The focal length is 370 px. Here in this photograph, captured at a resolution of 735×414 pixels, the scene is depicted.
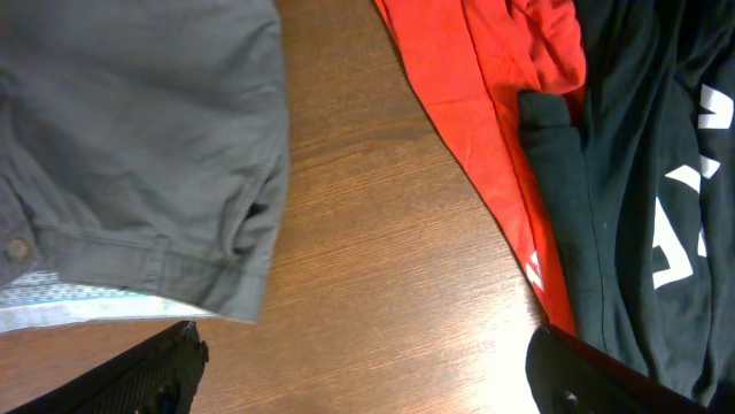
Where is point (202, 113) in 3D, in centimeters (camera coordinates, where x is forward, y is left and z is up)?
(29.6, 12.8, 7.4)

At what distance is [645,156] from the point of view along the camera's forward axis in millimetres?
282

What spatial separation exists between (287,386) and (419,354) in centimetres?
11.7

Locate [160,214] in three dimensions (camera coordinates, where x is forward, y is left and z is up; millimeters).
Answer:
(278, 153, -6)

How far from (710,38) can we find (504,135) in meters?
0.176

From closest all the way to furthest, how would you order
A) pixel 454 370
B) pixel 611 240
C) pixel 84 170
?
pixel 84 170
pixel 611 240
pixel 454 370

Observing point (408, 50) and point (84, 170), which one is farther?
point (408, 50)

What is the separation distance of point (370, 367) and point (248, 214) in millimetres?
167

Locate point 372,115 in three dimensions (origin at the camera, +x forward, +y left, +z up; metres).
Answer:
(0.328, -0.007, 0.079)

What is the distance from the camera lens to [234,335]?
31.7cm

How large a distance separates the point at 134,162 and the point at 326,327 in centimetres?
20.0

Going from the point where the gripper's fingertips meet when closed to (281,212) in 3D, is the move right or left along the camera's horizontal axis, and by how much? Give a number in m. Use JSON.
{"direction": "left", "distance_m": 0.069}

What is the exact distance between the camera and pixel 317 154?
1.065 feet

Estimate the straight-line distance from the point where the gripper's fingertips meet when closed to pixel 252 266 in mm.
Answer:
224

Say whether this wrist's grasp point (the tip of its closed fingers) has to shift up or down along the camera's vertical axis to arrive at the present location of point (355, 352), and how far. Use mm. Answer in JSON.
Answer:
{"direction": "down", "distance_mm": 92}

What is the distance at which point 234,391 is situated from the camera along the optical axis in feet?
1.038

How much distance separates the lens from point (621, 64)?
291 millimetres

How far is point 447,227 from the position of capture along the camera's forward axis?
0.329 metres

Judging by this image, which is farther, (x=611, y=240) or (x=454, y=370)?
(x=454, y=370)

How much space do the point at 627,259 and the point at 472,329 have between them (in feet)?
0.445

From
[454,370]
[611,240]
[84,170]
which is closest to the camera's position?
[84,170]

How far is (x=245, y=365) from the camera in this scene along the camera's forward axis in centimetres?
31.7

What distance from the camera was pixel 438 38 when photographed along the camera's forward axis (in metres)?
0.315

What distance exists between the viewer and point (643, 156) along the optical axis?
28.3cm

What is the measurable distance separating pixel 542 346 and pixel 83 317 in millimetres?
351

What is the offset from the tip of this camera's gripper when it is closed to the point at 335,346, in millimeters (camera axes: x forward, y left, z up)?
(227, 24, -87)
